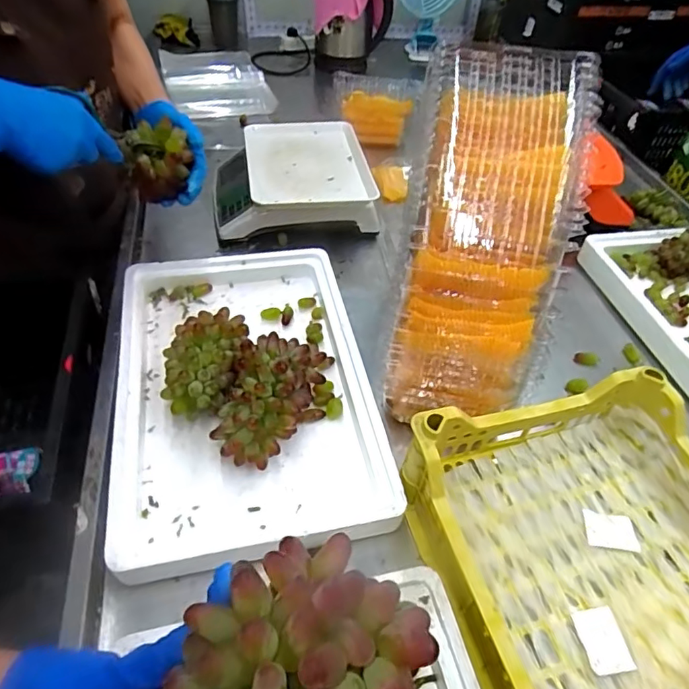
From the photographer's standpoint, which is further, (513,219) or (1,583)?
(1,583)

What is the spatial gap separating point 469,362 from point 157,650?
0.404m

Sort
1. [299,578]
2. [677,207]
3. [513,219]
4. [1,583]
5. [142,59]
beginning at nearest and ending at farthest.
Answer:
1. [299,578]
2. [513,219]
3. [1,583]
4. [142,59]
5. [677,207]

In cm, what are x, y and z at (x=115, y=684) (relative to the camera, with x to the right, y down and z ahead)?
(-12.5, 18.5, 28.1)

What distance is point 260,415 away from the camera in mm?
560

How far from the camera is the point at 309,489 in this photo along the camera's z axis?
0.576 meters

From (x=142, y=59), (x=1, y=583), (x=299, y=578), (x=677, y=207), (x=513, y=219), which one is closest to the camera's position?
(x=299, y=578)

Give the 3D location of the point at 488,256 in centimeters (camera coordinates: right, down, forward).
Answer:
(15.1, -9.2, 53.9)

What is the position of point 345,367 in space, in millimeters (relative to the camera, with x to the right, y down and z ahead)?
(1, 30, 681)

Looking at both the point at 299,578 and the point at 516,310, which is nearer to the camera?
the point at 299,578

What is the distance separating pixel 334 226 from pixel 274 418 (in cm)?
44.1

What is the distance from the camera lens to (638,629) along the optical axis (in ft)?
1.553

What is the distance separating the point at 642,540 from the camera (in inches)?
20.68

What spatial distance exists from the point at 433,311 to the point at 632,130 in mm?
1015

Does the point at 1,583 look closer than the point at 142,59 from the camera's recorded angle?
Yes

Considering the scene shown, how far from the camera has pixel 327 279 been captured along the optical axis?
77.5 cm

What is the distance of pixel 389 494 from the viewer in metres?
0.547

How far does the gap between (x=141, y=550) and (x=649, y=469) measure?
553 mm

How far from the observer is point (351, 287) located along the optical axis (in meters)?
0.852

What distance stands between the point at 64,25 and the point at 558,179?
65.1 centimetres

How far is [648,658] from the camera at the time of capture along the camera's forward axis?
1.502 ft

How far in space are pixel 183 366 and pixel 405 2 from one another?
1.297 metres

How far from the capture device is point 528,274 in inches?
21.15
